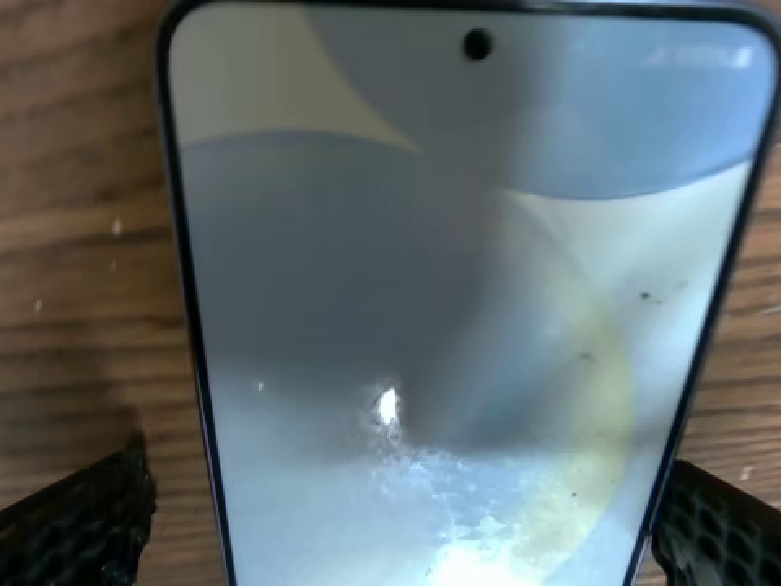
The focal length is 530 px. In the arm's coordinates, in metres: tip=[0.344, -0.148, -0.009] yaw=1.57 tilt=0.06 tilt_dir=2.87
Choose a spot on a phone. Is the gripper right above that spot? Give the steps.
Phone: pixel (464, 170)
Going straight down, the gripper lands at: (398, 481)
Error right in the image: about 0.008 m
Error up in the image: about 0.056 m
Image right, in the arm's axes = (cos(yaw), sin(yaw)) = (cos(1.57), sin(1.57)) = (0.001, 1.000)
Image up, in the arm's axes = (-sin(yaw), cos(yaw)) = (-1.000, 0.001)
Move = error right * image right + error up * image up = 0.008 * (0.001, 1.000) + 0.056 * (-1.000, 0.001) = (-0.056, 0.008) m
New position = tip + move = (0.344, -0.148) + (-0.056, 0.008) = (0.288, -0.140) m
Length of the move = sqrt((-0.056)^2 + 0.008^2) = 0.057 m
Lined up (within 0.02 m)? 0.057 >= 0.02, so no
